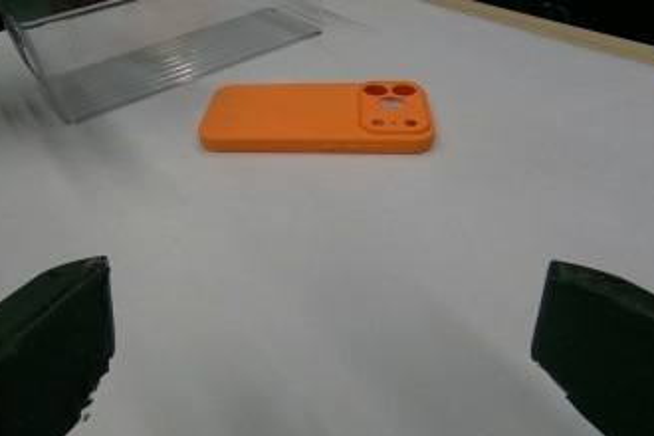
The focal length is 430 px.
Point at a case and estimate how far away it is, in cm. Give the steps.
Location: (316, 117)
Endpoints: (203, 117), (433, 117)
Size in the image = 433 - 203 = 230 px
True size: about 15.3 cm
Distance = focal length * true size / size in the image = 430 * 15.3 / 230 = 28.6 cm
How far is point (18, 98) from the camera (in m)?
0.377
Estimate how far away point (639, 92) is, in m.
0.301
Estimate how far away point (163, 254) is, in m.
0.228
